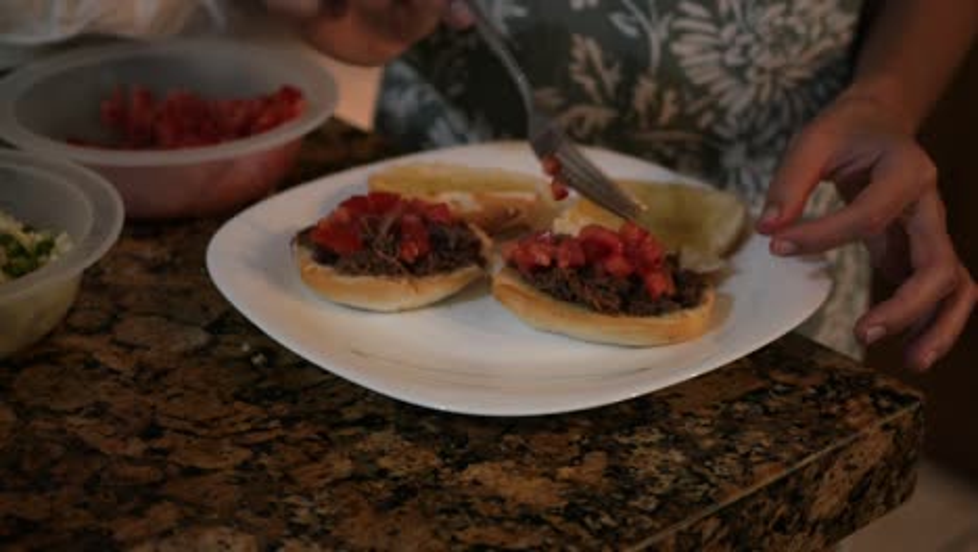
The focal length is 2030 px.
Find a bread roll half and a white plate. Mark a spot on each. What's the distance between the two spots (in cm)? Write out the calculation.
Bread roll half: pixel (598, 323), depth ≈ 90.5 cm
White plate: pixel (475, 323), depth ≈ 93.8 cm
Difference in the image plane ≈ 5.5 cm
Depth difference = 93.8 − 90.5 = 3.3 cm
Straight-line distance = √(difference in the image plane² + depth difference²) = √(5.5² + 3.3²) = 6.4 cm
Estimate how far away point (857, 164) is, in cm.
98.1
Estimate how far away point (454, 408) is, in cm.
84.3
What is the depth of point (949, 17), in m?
1.093
